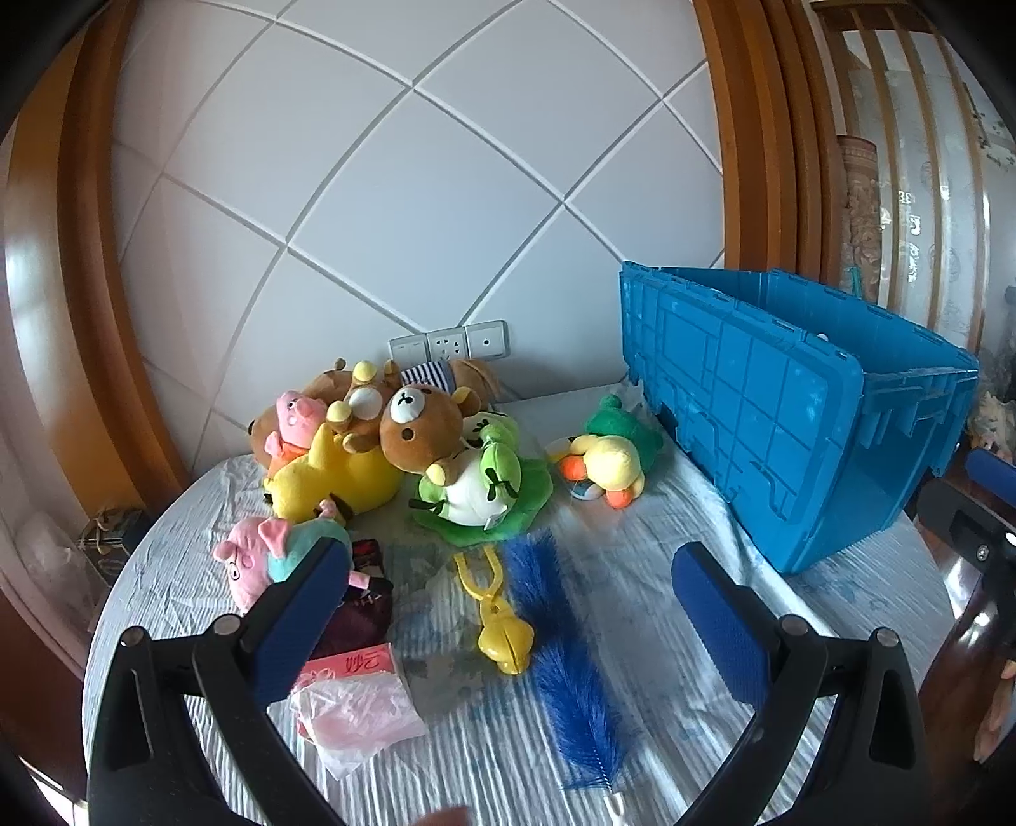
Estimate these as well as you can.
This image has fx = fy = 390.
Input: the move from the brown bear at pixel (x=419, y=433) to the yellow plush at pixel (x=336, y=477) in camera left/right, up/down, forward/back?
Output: left by 12.5 centimetres, down by 6.1 centimetres, forward by 2.8 centimetres
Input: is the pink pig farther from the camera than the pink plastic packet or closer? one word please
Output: farther
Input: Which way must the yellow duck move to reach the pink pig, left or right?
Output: left
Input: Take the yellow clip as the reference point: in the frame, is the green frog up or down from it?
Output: up
